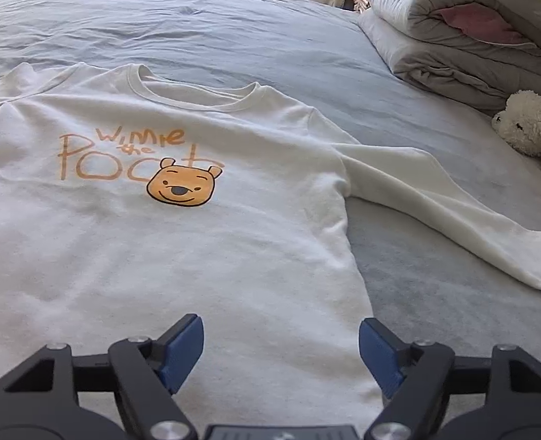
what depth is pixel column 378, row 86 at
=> 57.6 cm.
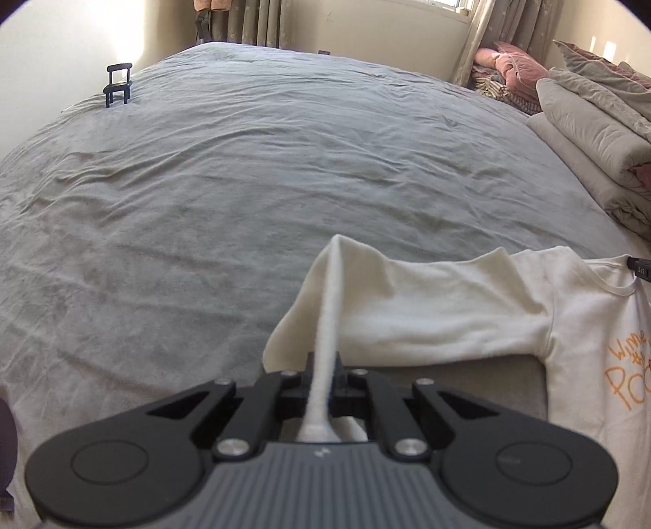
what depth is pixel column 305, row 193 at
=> 32.6 cm.
